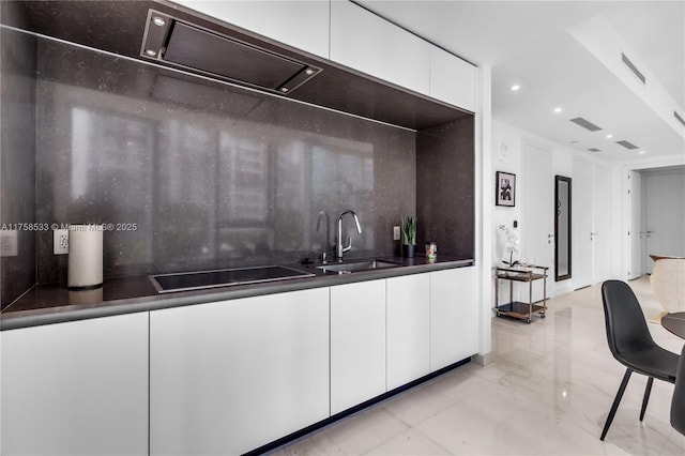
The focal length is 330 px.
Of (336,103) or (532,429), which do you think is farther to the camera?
(336,103)

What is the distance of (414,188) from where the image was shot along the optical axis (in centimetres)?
312

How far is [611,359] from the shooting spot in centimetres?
279

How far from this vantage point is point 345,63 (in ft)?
6.09

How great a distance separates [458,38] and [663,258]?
364 centimetres

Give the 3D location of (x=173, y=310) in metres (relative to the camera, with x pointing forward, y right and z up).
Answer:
(1.32, -0.68, -0.33)

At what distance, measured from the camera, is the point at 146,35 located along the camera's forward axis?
154 centimetres

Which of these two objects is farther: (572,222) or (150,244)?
(572,222)

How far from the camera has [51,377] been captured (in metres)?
1.11

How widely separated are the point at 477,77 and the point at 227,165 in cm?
208

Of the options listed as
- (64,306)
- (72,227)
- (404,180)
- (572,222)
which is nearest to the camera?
(64,306)

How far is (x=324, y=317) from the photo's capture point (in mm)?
1750

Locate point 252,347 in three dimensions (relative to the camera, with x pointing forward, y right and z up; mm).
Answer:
(1509, -417, -550)

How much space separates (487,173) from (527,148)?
257cm

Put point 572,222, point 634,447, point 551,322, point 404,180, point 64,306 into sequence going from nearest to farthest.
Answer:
point 64,306
point 634,447
point 404,180
point 551,322
point 572,222

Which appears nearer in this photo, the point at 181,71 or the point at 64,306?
the point at 64,306

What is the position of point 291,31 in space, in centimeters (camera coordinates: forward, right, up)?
(164, -26, 99)

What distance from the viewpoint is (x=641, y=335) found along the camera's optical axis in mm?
1900

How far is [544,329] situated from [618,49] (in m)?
2.80

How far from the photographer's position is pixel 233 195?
2.08m

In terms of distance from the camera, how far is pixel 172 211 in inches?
73.9

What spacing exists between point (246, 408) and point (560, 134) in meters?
5.26

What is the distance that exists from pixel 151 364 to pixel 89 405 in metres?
0.22
